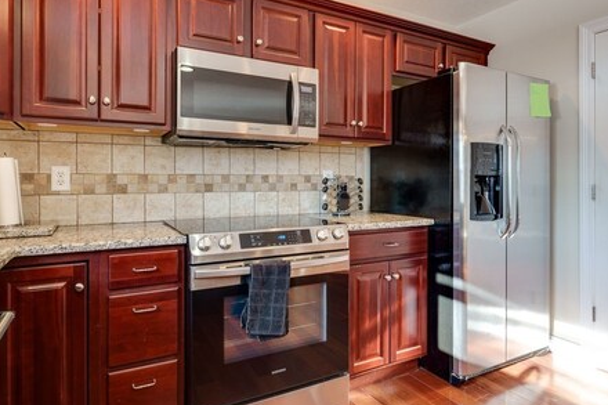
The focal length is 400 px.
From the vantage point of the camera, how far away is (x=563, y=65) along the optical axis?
2.62 meters

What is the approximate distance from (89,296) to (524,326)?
97.6 inches

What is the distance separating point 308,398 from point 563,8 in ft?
9.60

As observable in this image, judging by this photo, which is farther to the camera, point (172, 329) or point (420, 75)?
point (420, 75)

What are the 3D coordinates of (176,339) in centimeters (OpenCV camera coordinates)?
(-55, 58, 175)

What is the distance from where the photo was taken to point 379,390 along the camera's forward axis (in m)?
2.34

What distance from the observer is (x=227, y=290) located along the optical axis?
1767 mm

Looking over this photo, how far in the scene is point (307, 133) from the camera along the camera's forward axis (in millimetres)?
2235

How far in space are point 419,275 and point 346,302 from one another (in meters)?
0.59

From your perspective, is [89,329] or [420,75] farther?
[420,75]

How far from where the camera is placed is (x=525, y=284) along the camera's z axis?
256 centimetres

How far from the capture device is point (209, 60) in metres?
1.95

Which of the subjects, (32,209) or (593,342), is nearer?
(32,209)

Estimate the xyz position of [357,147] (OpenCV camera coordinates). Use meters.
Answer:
(0.40, -0.42, 2.93)

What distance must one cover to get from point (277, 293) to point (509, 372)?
167cm

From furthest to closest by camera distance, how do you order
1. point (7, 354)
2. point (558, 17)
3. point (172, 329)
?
point (558, 17) > point (172, 329) > point (7, 354)

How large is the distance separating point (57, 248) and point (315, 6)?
1.85 m

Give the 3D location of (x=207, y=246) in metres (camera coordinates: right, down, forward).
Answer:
(-0.41, 0.18, 1.71)

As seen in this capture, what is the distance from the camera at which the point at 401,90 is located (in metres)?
2.63

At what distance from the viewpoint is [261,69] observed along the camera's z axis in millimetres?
2084

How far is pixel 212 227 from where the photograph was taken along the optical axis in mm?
1926

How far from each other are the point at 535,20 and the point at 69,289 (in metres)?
3.30

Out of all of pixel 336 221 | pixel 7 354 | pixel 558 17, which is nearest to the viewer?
pixel 7 354
